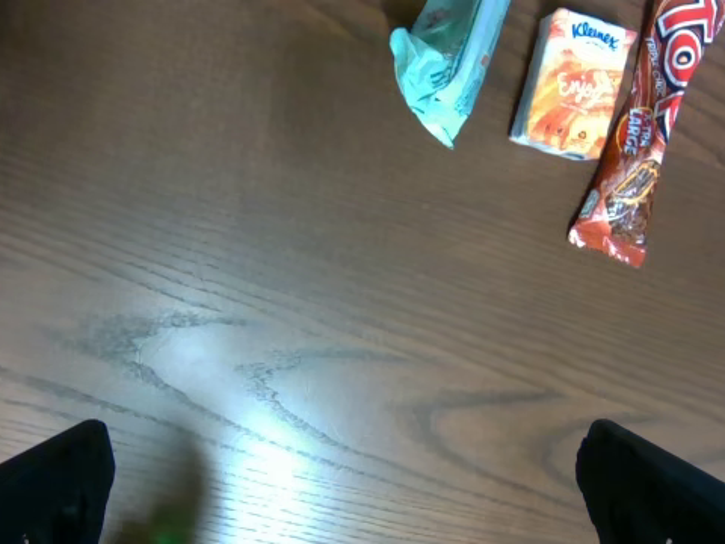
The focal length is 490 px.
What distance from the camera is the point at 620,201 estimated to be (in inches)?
12.37

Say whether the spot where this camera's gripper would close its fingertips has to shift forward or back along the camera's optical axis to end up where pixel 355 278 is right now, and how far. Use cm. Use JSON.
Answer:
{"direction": "forward", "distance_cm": 21.9}

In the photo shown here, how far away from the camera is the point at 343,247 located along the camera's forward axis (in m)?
0.309

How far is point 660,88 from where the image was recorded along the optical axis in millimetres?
299

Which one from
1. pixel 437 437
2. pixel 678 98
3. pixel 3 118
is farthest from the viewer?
pixel 437 437

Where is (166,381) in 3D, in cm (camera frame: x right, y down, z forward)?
(-12.4, 6.9, 30.6)

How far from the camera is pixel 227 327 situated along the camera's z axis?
30.6 cm

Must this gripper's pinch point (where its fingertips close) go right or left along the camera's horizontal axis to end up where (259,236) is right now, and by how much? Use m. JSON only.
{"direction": "left", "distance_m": 0.059}

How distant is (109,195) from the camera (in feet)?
0.923

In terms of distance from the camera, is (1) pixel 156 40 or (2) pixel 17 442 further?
(2) pixel 17 442

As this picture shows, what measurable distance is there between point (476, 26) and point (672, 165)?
0.175 m

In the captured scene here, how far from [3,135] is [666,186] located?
1.359ft

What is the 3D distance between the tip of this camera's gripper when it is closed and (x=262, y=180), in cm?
22.5

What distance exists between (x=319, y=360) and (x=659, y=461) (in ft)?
0.839

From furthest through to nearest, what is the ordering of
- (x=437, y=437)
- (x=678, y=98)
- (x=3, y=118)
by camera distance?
1. (x=437, y=437)
2. (x=678, y=98)
3. (x=3, y=118)

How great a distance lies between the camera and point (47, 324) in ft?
0.944

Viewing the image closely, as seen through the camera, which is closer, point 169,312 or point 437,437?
point 169,312

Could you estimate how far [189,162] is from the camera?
0.285 meters

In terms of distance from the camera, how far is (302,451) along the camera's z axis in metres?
0.328

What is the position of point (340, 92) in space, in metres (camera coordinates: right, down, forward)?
(-0.013, -0.107, 0.292)

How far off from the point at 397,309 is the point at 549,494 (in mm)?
187

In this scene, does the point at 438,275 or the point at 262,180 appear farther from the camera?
the point at 438,275

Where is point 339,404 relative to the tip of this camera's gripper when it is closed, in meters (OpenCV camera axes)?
(-0.011, 0.054, 0.231)

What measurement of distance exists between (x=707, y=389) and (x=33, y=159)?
1.573 ft

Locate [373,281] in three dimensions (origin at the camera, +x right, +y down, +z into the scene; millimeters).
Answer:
(7, 6, 316)

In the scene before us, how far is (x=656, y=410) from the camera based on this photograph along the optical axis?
367mm
